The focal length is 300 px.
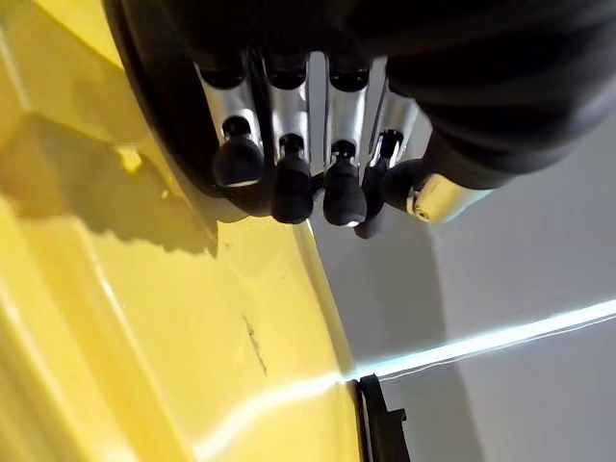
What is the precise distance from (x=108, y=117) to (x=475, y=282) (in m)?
0.769

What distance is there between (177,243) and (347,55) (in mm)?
74

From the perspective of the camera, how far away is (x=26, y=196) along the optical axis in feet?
0.184

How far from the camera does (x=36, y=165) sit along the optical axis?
6.1cm

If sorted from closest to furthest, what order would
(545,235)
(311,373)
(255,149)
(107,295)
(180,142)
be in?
(107,295), (255,149), (180,142), (311,373), (545,235)

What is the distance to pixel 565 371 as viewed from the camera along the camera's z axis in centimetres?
70.9

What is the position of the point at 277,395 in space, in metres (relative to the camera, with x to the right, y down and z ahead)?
(-0.016, 0.065, 0.132)

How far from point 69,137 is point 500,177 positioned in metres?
0.105

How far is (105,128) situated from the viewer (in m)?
0.086

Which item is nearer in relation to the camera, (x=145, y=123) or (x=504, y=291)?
(x=145, y=123)

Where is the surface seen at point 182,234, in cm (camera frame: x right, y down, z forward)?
(-4.5, -0.5, 10.3)

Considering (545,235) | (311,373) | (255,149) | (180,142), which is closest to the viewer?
(255,149)

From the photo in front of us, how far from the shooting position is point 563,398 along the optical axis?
0.713m

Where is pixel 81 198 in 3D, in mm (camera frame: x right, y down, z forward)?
(-54, -12, 69)

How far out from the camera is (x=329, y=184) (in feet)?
0.337

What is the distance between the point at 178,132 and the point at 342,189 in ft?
0.227

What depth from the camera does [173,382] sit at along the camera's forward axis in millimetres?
75

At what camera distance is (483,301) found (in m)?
0.710

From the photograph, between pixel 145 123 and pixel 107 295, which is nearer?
pixel 107 295

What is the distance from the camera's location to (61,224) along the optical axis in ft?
0.202

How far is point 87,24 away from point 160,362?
0.330ft

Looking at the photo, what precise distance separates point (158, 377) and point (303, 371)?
12.1cm

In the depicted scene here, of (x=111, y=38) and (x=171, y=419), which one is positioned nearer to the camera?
(x=171, y=419)
